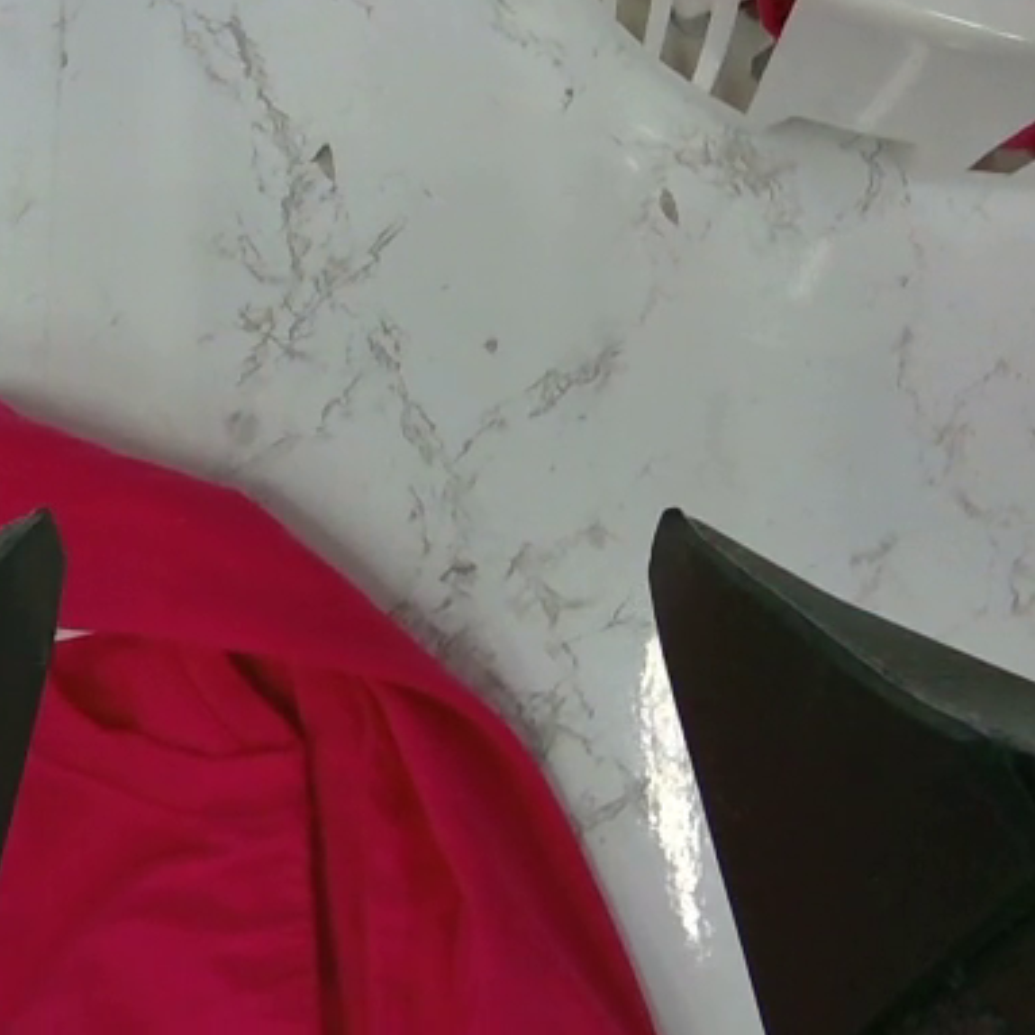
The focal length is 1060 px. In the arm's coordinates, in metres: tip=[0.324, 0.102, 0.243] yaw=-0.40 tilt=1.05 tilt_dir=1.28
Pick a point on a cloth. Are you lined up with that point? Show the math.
Cloth: pixel (282, 839)
Going straight down, the gripper lands at: (484, 564)
Error right in the image: about -0.068 m
Error up in the image: about -0.090 m
Image right, in the arm's axes = (cos(yaw), sin(yaw)) = (cos(-0.40), sin(-0.40)) = (0.921, -0.389)
Image up, in the arm's axes = (-sin(yaw), cos(yaw)) = (0.389, 0.921)
Move = error right * image right + error up * image up = -0.068 * (0.921, -0.389) + (-0.090) * (0.389, 0.921) = (-0.098, -0.056) m
Goal = tip + move = (0.324, 0.102) + (-0.098, -0.056) = (0.226, 0.046) m
Length of the move = sqrt((-0.098)^2 + (-0.056)^2) = 0.113 m
Lined up (within 0.02 m)? 0.113 >= 0.02, so no
